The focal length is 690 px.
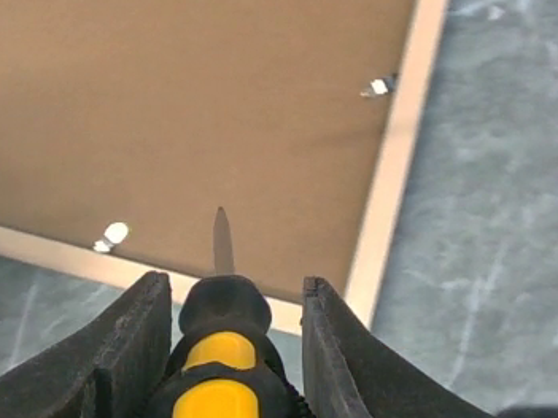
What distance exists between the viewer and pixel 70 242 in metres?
0.36

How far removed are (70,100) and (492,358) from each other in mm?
261

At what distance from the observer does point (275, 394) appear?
83 mm

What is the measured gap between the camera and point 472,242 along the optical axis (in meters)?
0.36

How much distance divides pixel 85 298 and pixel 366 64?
19.6cm

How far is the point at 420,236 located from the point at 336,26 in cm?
12.0

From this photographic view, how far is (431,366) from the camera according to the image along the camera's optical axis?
35.6 cm

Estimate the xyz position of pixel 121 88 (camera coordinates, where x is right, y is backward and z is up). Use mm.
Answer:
(-86, -373, 66)

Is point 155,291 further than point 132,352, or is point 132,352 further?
point 155,291

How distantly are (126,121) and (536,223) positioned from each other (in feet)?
0.73

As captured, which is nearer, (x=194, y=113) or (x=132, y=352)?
(x=132, y=352)

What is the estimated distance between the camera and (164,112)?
369 millimetres

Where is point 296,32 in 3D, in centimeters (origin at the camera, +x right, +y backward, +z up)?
(0.9, -36.9, 9.5)

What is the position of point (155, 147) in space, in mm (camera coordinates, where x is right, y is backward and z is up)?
(-67, -367, 33)

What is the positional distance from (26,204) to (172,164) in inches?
3.27

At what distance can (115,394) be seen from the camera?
0.268ft

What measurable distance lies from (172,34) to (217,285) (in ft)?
0.88

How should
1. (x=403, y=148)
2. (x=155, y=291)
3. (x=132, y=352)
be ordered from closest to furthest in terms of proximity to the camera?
(x=132, y=352), (x=155, y=291), (x=403, y=148)

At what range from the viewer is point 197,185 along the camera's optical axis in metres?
0.36

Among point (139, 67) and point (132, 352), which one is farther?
point (139, 67)

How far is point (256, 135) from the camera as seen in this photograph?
36.4cm

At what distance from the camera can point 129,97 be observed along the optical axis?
1.220 ft

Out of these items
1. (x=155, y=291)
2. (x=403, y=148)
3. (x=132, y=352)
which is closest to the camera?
(x=132, y=352)
